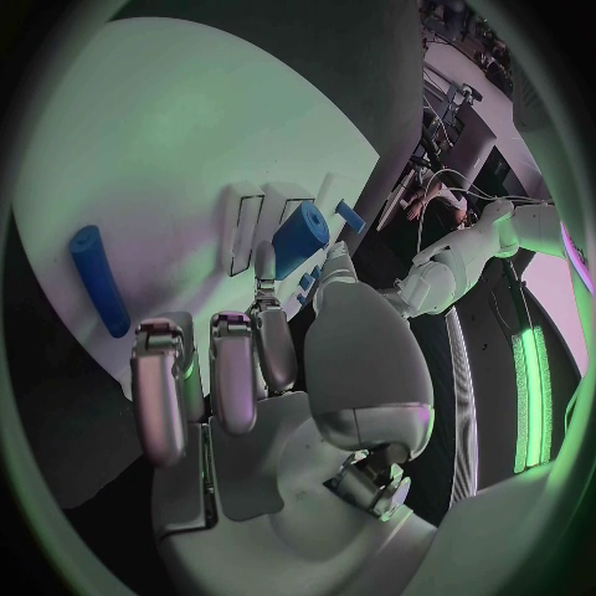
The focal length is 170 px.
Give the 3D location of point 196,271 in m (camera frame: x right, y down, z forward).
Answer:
(-0.068, -0.015, 0.106)

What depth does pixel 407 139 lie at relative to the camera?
297 mm

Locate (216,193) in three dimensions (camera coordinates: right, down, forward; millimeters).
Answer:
(-44, -48, 83)

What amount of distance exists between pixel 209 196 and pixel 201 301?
0.074 m

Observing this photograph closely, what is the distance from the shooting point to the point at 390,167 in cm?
32.9

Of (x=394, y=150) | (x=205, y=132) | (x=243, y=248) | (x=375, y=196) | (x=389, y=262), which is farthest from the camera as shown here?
(x=389, y=262)

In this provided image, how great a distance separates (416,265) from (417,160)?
60.8cm

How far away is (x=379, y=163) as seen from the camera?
10.01 inches

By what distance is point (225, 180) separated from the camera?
83 mm

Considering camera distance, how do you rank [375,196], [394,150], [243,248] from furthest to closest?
[375,196]
[394,150]
[243,248]

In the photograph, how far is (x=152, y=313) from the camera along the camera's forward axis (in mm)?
90

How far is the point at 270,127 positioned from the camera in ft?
0.260

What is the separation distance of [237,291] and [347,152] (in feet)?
0.558

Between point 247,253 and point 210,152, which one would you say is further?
point 247,253

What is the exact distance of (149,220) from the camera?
0.060m

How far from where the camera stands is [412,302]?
0.262 meters

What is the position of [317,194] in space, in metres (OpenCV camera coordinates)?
(0.025, -0.088, 0.164)

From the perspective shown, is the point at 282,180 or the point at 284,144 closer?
the point at 284,144

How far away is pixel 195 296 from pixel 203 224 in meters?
0.052

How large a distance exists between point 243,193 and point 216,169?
19mm

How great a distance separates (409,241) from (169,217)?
243.3 centimetres

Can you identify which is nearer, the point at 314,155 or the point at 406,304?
the point at 314,155

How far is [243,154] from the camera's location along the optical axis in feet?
0.264
